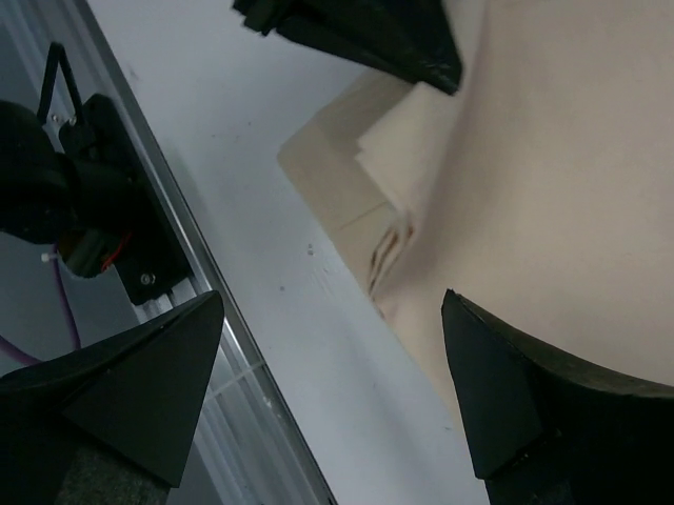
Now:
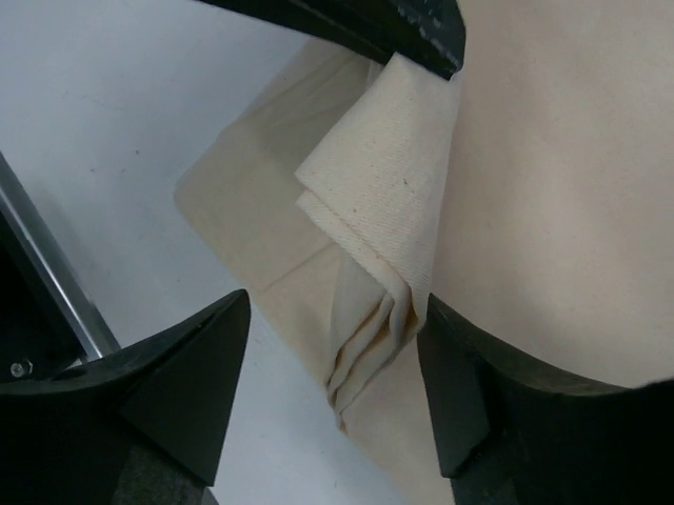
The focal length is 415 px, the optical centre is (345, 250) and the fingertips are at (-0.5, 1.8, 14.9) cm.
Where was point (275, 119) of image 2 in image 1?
[351, 107]
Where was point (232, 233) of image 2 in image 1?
[318, 185]
